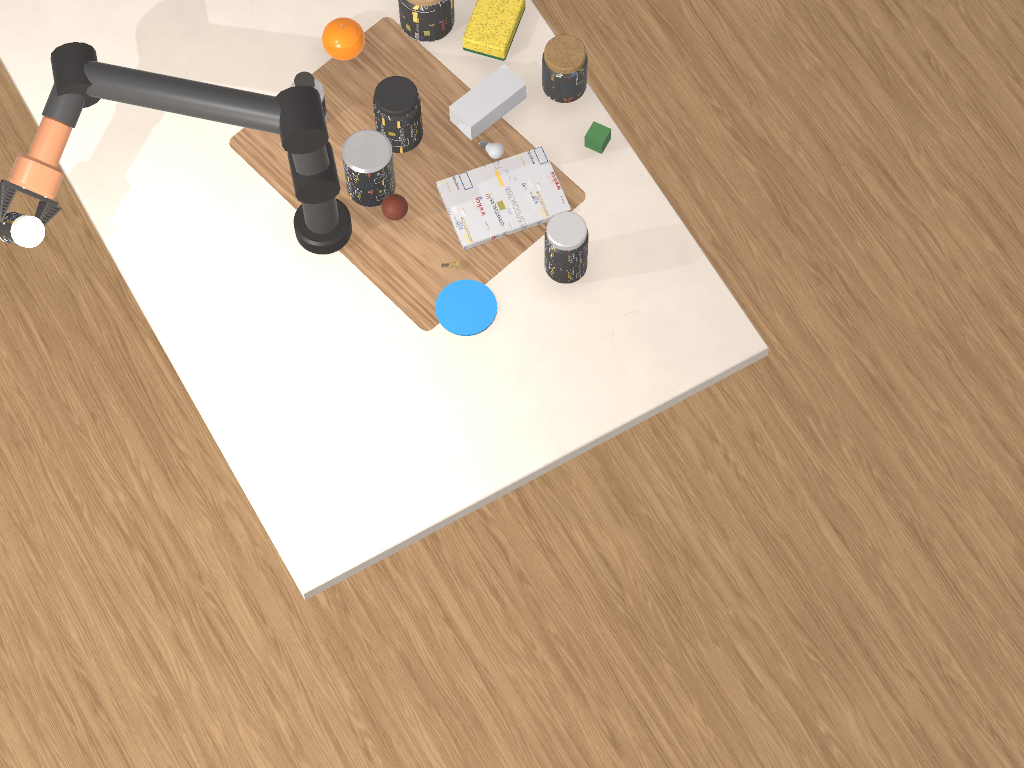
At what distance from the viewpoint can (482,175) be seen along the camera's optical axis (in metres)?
3.621

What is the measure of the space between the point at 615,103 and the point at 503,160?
44.19 inches

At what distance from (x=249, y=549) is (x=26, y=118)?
3.342 ft

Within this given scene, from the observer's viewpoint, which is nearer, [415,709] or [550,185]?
[550,185]

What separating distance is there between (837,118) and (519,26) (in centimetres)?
113.5

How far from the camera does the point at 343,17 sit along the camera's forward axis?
3695 mm

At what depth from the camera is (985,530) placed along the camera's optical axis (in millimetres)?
4331

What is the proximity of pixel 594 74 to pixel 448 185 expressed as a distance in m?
1.197

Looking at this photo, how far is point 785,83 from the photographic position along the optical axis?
4.728m

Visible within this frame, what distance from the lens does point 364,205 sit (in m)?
3.606

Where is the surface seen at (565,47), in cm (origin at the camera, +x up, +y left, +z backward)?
(50.4, -8.0, -361.4)

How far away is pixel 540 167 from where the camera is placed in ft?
11.896

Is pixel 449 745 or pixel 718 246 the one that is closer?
pixel 449 745

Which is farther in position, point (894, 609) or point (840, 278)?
point (840, 278)

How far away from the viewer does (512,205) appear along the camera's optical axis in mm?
3599

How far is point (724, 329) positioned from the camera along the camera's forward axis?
3522 millimetres

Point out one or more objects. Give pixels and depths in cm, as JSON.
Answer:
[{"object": "jar", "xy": [566, 247], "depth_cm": 345.2}, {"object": "block", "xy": [487, 102], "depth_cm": 364.2}]

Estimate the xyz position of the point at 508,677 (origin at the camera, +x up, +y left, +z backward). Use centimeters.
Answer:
(-51.4, 0.6, -422.4)
